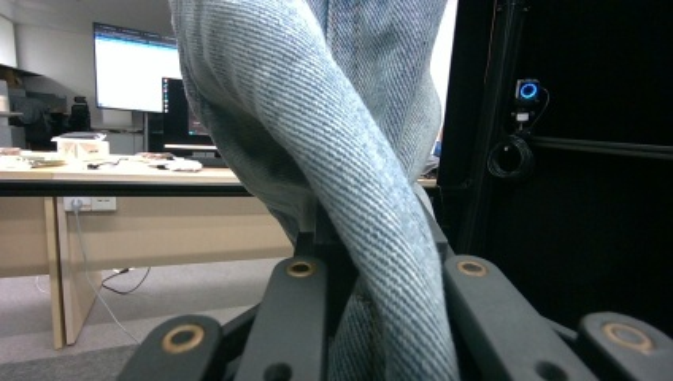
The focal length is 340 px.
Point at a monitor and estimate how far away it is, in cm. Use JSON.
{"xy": [137, 59], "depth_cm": 402.6}
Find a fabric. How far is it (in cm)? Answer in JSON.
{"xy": [311, 96], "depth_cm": 7.0}
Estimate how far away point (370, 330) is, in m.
0.072
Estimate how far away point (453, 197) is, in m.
1.515
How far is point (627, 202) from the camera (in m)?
1.074
